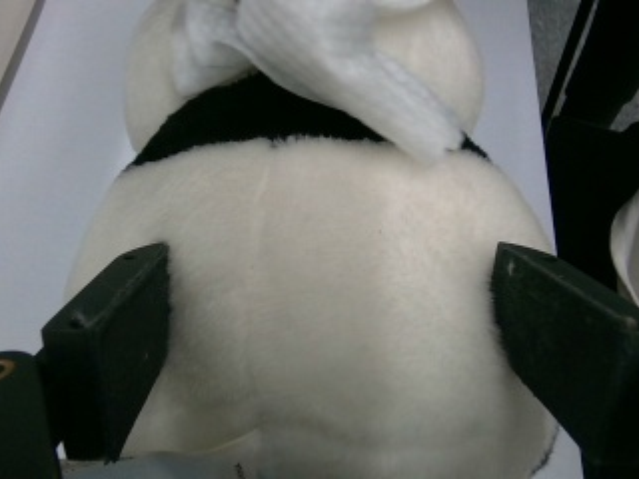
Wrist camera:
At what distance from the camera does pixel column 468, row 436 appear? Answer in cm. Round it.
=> About 9 centimetres.
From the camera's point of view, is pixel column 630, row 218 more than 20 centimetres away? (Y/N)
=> Y.
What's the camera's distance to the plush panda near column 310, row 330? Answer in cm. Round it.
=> About 9 centimetres.
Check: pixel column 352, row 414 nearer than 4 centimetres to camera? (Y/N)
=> N.
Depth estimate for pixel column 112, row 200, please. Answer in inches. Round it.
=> About 4 inches.
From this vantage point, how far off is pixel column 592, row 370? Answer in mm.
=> About 67 millimetres.
